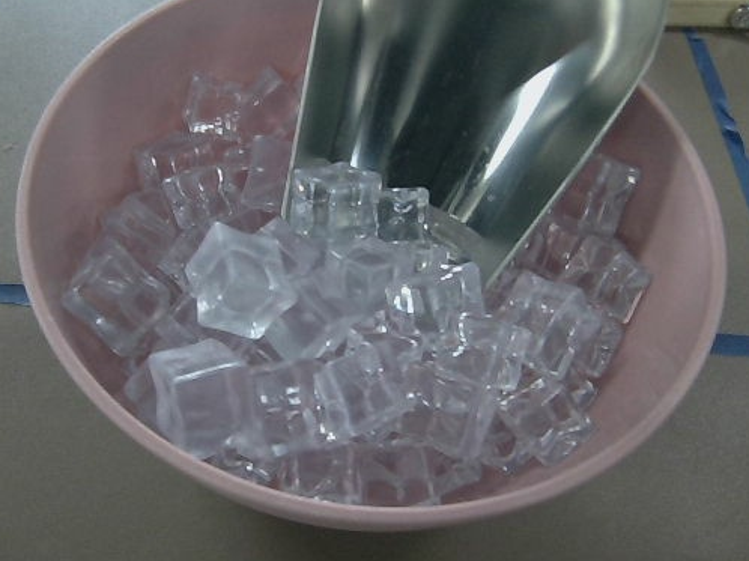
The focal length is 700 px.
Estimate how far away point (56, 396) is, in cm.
26.8
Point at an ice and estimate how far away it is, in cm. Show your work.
Location: (334, 199)
Endpoints: (290, 198), (376, 205)
Apparent size = √((376 − 290)² + (205 − 198)²) = 86 px
Actual size ≈ 2.9 cm
Depth = focal length × actual size ÷ apparent size = 700 × 2.9 ÷ 86 = 23.6 cm
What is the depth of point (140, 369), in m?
0.21
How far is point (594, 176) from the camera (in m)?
0.24
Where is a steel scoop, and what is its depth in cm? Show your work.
Location: (474, 60)
Endpoints: (310, 61), (616, 115)
Apparent size = √((616 − 310)² + (115 − 61)²) = 311 px
Actual size ≈ 9.9 cm
Depth = focal length × actual size ÷ apparent size = 700 × 9.9 ÷ 311 = 22.3 cm
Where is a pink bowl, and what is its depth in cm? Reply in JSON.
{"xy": [238, 26], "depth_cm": 26.2}
